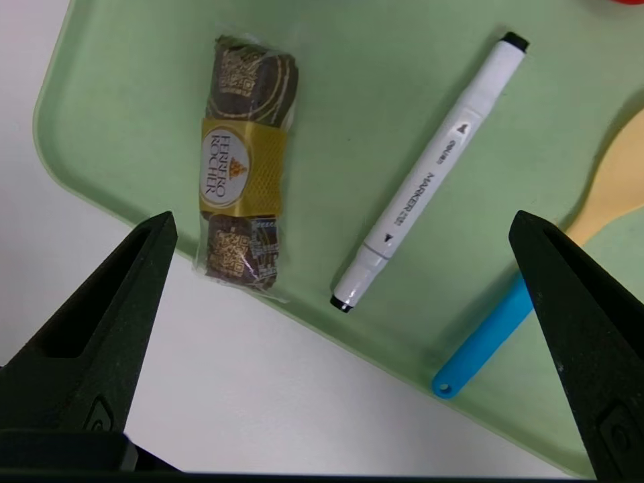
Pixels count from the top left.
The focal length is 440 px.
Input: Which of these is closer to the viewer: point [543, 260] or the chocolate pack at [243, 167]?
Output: point [543, 260]
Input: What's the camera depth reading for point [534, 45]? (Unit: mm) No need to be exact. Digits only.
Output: 207
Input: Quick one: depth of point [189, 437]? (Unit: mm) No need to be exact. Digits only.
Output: 275
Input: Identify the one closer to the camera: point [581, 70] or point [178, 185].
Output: point [581, 70]
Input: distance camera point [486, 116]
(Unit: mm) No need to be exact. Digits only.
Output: 204
